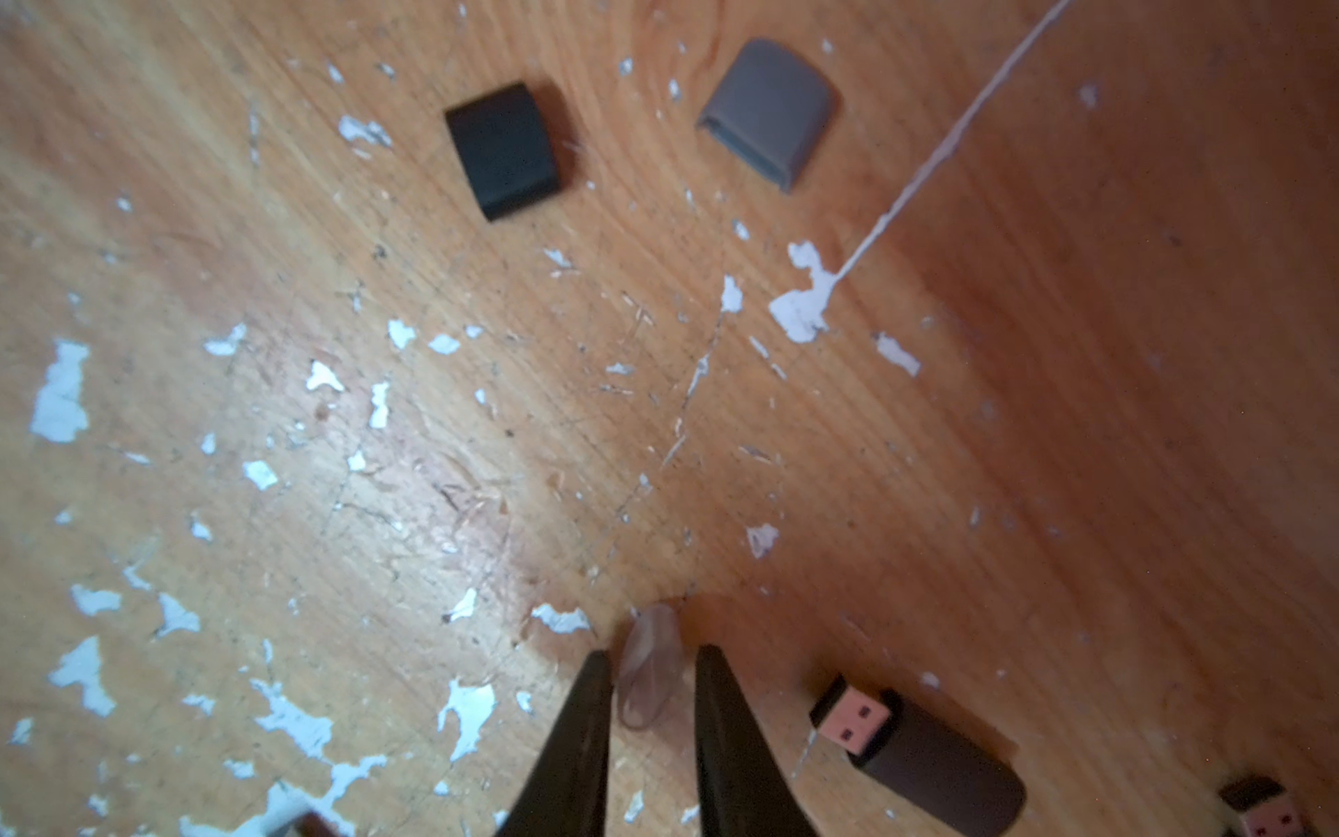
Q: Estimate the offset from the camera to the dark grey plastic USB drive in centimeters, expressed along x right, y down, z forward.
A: (6.0, 7.2, 10.1)
